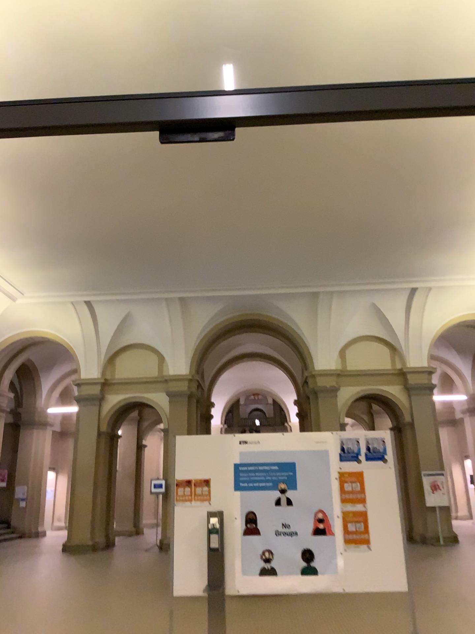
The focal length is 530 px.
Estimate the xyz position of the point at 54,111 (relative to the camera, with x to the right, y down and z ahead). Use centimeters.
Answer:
(-47, -52, 137)

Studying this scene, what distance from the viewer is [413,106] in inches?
52.2

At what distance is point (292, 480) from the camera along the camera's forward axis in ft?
13.9

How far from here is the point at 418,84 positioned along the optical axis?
4.42 feet

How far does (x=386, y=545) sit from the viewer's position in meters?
4.06

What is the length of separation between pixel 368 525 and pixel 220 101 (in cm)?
370

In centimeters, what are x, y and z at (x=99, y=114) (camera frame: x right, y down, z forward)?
(-35, -50, 135)

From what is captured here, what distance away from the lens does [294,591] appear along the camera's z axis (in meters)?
3.98

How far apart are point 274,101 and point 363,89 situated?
0.76ft

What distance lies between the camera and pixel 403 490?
13.9 feet

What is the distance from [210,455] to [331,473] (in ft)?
3.26

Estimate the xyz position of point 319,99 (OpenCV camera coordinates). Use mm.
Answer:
(209, -534, 1331)

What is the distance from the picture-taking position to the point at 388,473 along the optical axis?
421 cm

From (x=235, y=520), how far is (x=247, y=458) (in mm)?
482

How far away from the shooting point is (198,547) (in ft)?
13.5

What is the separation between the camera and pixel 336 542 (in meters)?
4.08
